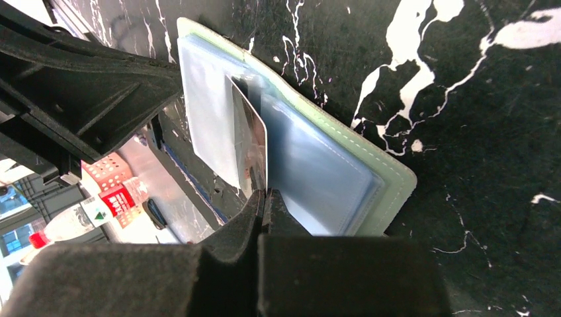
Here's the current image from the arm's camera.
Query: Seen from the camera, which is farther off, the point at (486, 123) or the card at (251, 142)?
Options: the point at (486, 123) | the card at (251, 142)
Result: the card at (251, 142)
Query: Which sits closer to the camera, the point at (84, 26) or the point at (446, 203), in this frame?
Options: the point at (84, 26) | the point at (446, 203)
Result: the point at (446, 203)
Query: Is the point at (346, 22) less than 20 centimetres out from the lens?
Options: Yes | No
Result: Yes
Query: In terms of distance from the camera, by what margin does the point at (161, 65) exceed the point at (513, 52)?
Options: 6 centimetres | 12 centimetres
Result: 12 centimetres
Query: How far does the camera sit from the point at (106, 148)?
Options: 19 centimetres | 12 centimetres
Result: 19 centimetres
